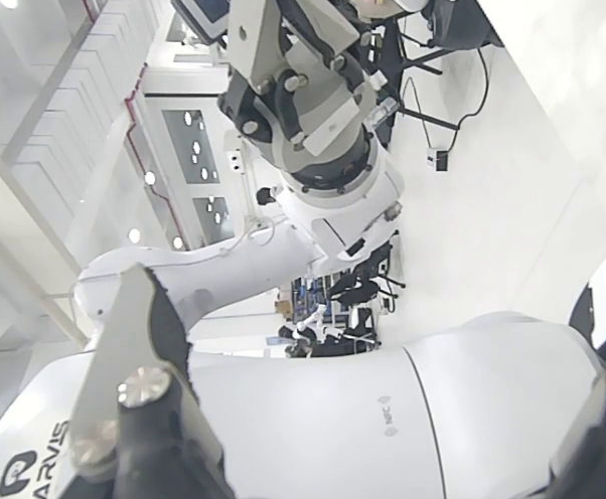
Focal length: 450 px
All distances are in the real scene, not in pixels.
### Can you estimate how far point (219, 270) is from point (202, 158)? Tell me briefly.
The distance from point (202, 158) to point (219, 270) is 459 cm.

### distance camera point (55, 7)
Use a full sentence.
Relative to the camera, point (55, 7) sits at a depth of 456 cm.

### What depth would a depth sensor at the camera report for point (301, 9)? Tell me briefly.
In camera coordinates, point (301, 9) has a depth of 19 cm.

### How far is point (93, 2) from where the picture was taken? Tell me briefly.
The range from the camera to point (93, 2) is 479 cm.

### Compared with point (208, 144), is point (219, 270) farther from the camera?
no

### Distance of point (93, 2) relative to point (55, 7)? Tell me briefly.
The distance of point (55, 7) from point (93, 2) is about 36 cm.

